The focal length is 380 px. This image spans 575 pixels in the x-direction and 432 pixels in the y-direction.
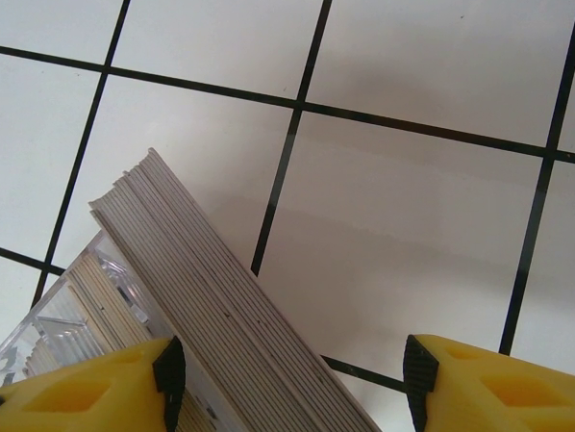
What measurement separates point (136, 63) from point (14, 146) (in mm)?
76

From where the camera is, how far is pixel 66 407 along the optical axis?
7.0cm

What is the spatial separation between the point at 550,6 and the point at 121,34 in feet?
0.620

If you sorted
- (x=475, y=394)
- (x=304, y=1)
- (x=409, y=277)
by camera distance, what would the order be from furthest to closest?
(x=304, y=1), (x=409, y=277), (x=475, y=394)

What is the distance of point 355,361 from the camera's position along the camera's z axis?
0.489ft

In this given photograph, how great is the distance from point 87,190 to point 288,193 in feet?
0.323

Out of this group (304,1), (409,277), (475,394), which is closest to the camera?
(475,394)

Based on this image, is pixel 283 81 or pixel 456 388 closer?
pixel 456 388

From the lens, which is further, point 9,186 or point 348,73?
point 9,186

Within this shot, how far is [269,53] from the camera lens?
0.169m

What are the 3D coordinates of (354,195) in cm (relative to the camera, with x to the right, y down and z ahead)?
(2.7, -0.8, 15.6)

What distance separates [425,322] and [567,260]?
0.056 meters

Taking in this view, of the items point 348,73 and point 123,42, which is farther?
point 123,42

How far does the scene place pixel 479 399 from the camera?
0.199 feet

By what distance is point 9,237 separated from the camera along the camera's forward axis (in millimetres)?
185

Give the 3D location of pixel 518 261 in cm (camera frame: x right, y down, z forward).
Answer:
(8.7, 1.7, 14.2)

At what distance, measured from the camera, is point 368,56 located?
161 mm

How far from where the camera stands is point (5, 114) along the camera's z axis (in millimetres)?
194

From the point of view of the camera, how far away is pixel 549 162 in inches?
5.64

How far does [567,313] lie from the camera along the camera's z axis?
13.7cm

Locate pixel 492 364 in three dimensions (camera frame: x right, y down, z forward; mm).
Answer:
(39, 28, 72)

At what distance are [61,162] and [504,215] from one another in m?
0.199

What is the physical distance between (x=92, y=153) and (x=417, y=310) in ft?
0.533
